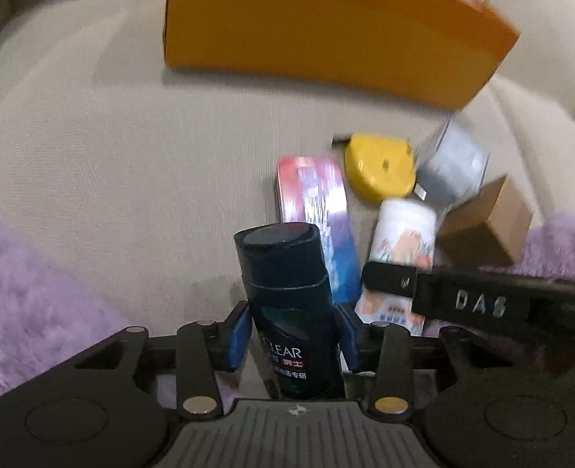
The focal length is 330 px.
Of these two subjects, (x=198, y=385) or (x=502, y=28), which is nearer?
(x=198, y=385)

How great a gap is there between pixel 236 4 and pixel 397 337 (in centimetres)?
21.6

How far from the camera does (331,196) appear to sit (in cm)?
20.7

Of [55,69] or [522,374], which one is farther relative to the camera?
[55,69]

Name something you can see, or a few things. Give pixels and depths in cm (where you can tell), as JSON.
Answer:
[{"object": "beige sofa seat", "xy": [99, 159], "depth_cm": 19.6}, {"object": "dark CLEAR shampoo bottle", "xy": [287, 290]}]

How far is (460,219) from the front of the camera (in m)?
0.21

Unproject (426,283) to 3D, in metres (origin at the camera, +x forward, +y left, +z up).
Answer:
(0.129, -0.059, -0.021)

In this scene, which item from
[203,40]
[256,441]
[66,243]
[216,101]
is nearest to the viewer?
[256,441]

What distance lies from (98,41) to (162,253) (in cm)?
22.5

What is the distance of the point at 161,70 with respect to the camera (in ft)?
0.77

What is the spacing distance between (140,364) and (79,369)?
0.02 meters

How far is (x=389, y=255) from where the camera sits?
0.20 m

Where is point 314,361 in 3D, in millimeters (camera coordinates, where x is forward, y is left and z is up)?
(124, -11, -51)

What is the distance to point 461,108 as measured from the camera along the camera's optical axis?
29.3 cm

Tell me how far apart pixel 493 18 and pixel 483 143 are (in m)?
0.16

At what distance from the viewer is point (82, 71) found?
0.22 m

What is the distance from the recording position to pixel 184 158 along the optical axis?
212mm

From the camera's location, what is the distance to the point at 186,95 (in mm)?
232
